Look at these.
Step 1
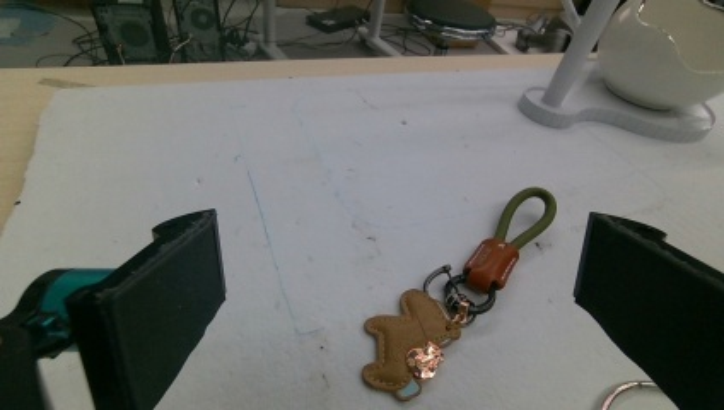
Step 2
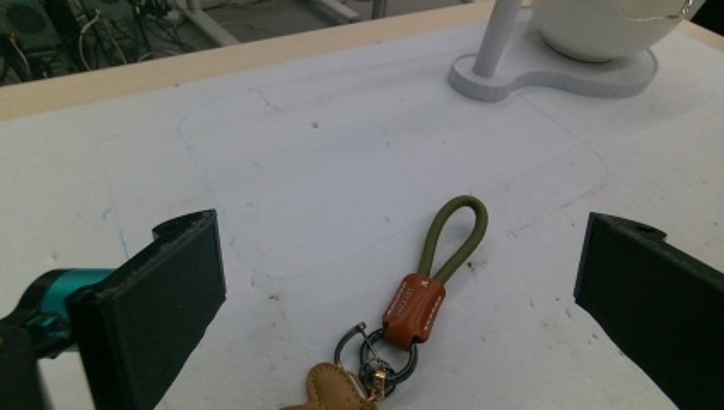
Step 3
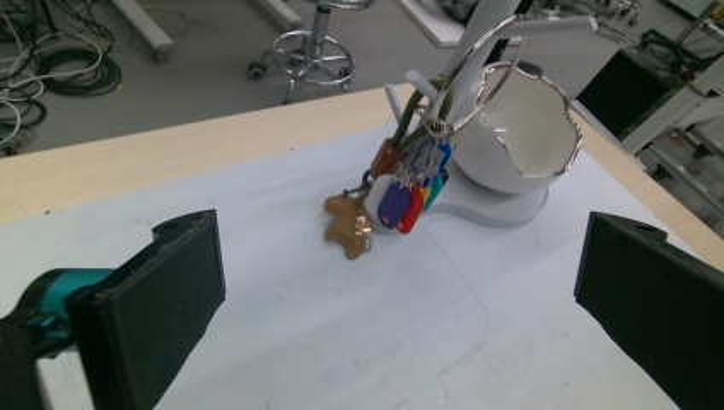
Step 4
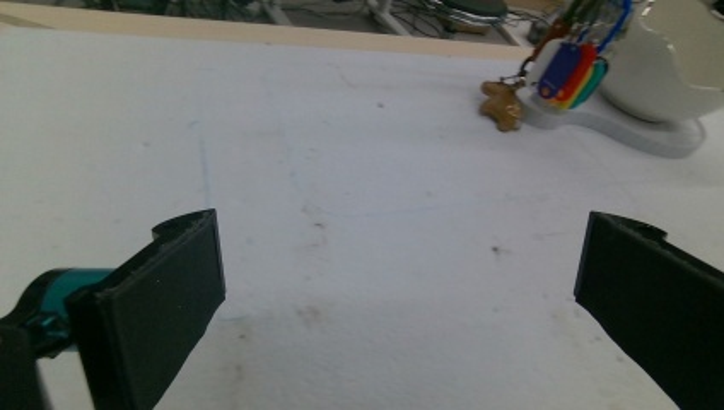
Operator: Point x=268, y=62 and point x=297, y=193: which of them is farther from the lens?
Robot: Point x=268, y=62
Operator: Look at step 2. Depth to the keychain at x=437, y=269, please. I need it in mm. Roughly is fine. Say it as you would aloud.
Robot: Two hundred fifteen millimetres
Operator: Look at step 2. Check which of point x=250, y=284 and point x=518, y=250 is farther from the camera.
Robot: Point x=518, y=250
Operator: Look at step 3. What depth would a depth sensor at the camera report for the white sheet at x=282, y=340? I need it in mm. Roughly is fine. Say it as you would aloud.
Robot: Two hundred fifty-nine millimetres
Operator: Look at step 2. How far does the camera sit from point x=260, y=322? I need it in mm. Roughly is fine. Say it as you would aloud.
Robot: One hundred eighty-six millimetres
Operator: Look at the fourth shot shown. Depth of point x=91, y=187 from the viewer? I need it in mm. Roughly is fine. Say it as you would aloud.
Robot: Two hundred millimetres
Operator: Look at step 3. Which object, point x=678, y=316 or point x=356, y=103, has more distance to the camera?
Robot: Point x=356, y=103
